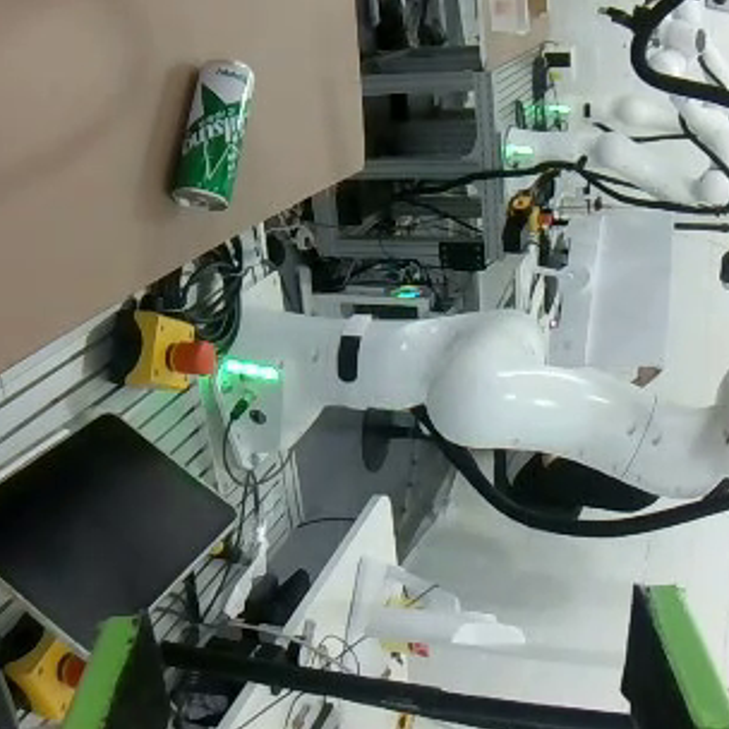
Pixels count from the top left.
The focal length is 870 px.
- the can at (217, 135) aperture needed: 0.053 m
- measured depth of the can at (217, 135): 0.731 m
